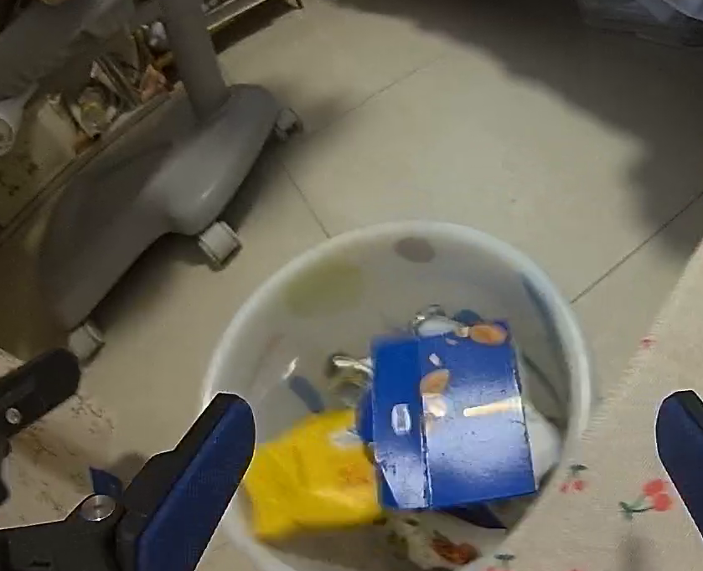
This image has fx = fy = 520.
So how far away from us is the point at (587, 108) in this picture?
68.5 cm

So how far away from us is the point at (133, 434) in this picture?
69.9 cm

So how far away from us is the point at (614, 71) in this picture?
70.7 cm

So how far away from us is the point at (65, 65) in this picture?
65.4 cm

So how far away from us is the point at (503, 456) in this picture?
21.8 cm

